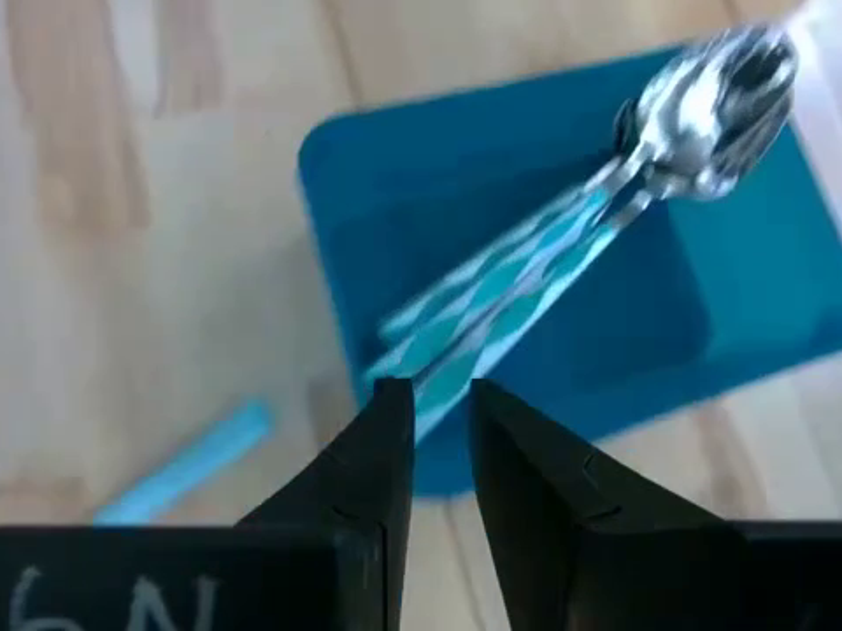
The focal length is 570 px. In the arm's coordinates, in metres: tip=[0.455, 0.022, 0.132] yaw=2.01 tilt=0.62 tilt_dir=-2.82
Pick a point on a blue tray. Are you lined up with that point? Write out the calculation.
Blue tray: pixel (720, 297)
Spot straight below the gripper: (399, 437)
Gap right in the image ≈ 0.146 m
Gap up in the image ≈ 0.062 m
Image right, in the arm's axes = (cos(yaw), sin(yaw)) = (cos(2.01), sin(2.01)) = (-0.425, 0.905)
Image up, in the arm's axes = (-sin(yaw), cos(yaw)) = (-0.905, -0.425)
Move = gap right · image right + gap up · image up = 0.146 · (-0.425, 0.905) + 0.062 · (-0.905, -0.425) = (-0.118, 0.106) m
Goal = tip + move = (0.455, 0.022) + (-0.118, 0.106) = (0.337, 0.128) m
Length of the move = √((-0.118)² + 0.106²) = 0.159 m
Lined up (within 0.02 m)? 0.159 ≥ 0.02, so no
